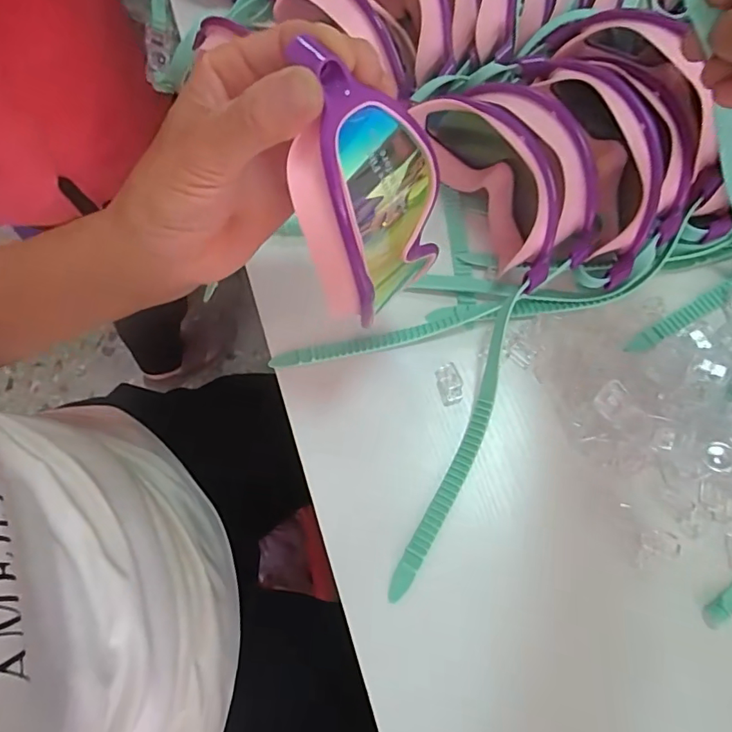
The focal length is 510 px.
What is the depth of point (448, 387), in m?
0.320
